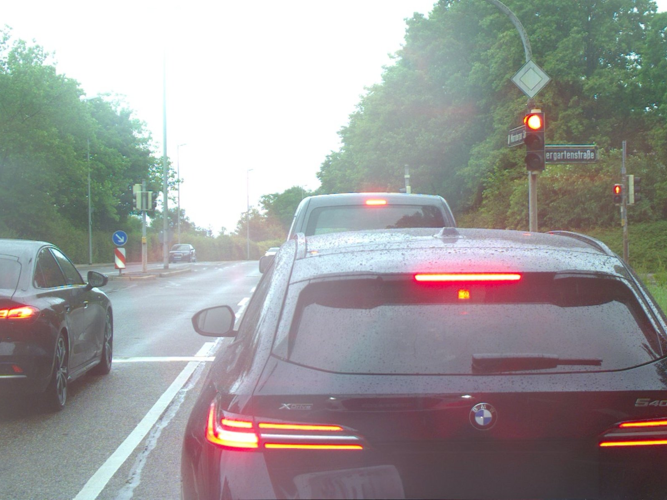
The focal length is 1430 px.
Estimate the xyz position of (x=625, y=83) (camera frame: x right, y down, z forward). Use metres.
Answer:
(11.93, -6.78, 58.25)

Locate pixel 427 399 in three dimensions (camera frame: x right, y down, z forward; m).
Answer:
(0.27, 0.44, 4.20)

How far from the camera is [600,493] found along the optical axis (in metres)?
4.14

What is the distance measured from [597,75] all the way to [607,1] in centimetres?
855

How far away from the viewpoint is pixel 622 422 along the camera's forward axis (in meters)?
4.14

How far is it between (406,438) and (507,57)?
2318 inches

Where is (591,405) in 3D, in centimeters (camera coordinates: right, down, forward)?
(74, 44, 407)

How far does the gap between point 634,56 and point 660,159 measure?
10616mm

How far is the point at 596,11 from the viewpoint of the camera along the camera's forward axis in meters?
63.5

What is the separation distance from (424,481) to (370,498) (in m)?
0.17

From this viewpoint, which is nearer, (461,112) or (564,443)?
(564,443)

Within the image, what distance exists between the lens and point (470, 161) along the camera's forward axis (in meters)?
65.5

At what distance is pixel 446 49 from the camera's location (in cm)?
6670

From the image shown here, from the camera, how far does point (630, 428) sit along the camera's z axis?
4.09 meters

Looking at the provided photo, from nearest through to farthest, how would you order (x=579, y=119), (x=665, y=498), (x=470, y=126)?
(x=665, y=498) → (x=579, y=119) → (x=470, y=126)

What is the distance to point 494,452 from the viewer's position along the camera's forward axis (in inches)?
164

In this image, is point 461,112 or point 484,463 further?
point 461,112

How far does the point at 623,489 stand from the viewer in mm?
4123

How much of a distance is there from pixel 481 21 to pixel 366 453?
6278cm

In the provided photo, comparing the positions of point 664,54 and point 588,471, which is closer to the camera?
point 588,471

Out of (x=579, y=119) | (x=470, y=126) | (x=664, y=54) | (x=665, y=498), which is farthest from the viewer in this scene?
(x=470, y=126)

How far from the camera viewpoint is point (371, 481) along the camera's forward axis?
4.16 meters

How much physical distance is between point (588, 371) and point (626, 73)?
181ft
